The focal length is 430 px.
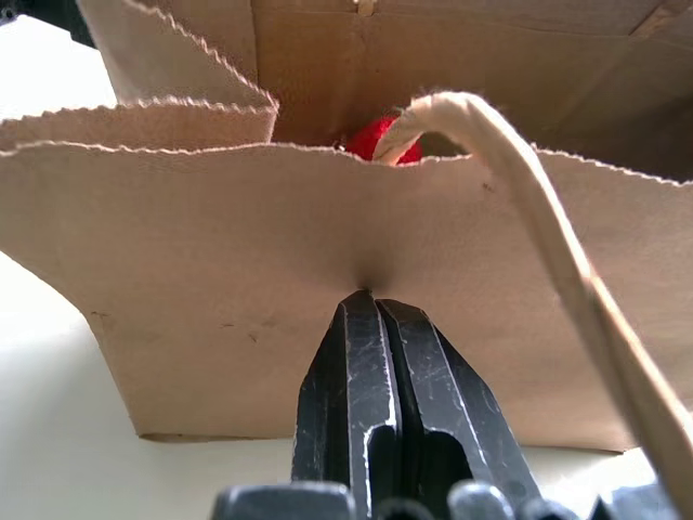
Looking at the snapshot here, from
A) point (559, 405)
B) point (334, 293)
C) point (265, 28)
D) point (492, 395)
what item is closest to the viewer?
point (492, 395)

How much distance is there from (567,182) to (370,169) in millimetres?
34

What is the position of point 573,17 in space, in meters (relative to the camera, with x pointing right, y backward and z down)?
(0.118, -0.213, -0.125)

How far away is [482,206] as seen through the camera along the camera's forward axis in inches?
3.03

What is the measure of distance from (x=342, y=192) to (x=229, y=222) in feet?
0.071

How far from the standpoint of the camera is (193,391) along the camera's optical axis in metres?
0.124

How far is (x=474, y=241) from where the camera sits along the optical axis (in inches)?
3.27

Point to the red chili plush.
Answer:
(379, 142)

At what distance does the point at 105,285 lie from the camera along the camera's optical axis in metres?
0.089

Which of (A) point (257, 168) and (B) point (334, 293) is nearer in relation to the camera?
(A) point (257, 168)

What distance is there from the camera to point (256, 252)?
84 mm

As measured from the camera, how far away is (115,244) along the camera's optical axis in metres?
0.078

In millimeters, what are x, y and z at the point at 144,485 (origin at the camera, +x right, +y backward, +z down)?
(-70, -149, 79)

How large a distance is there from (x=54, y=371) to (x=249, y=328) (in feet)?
0.370

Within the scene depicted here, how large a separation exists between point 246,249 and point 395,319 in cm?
3.2

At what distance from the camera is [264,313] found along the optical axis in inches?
3.93

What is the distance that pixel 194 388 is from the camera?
12.3 cm

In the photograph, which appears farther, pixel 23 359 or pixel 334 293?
pixel 23 359
